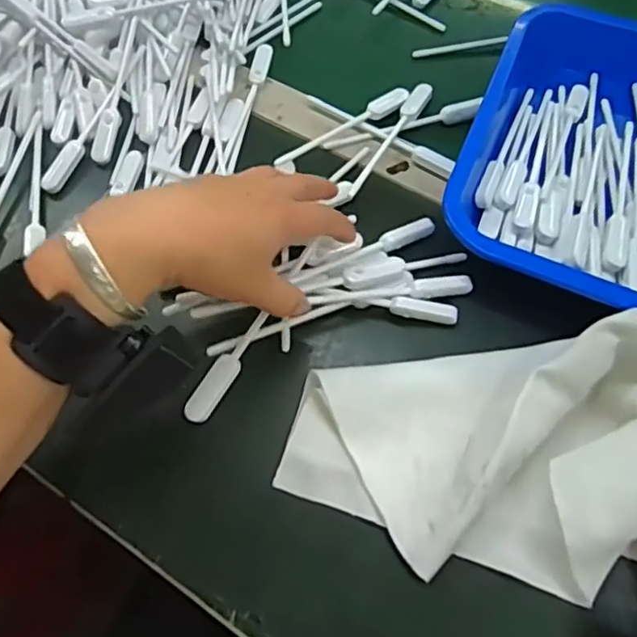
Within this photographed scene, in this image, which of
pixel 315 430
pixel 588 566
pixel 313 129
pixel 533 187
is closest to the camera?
pixel 588 566

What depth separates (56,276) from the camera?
0.299 metres

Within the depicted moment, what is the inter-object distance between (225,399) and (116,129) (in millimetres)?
236

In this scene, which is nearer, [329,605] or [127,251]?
[127,251]

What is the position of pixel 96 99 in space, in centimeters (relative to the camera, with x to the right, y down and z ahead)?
(-17.9, -17.7, 49.6)

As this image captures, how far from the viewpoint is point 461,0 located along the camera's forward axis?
56.7 centimetres

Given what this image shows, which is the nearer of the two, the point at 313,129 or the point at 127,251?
the point at 127,251

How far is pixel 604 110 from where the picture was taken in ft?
1.602

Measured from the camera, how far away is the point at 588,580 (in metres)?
0.361

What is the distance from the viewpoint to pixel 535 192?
1.442ft

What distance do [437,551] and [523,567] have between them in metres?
0.048

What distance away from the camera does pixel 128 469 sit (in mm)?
404

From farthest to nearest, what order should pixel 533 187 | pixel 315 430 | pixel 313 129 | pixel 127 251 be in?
pixel 313 129 > pixel 533 187 > pixel 315 430 > pixel 127 251

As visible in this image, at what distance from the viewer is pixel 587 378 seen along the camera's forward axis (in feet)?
1.251

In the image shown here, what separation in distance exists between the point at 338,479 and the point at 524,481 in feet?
0.349

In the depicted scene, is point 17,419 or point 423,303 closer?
point 17,419

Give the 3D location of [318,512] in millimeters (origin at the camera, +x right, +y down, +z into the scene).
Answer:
(1, 107, 388)

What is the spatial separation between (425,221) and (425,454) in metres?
0.157

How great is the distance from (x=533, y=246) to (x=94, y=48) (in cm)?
37.8

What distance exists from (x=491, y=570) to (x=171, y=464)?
19.1 cm

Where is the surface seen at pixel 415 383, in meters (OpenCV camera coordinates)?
(0.061, 0.038, 0.411)

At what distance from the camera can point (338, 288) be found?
0.422 meters

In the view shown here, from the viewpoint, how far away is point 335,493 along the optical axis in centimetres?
38.9
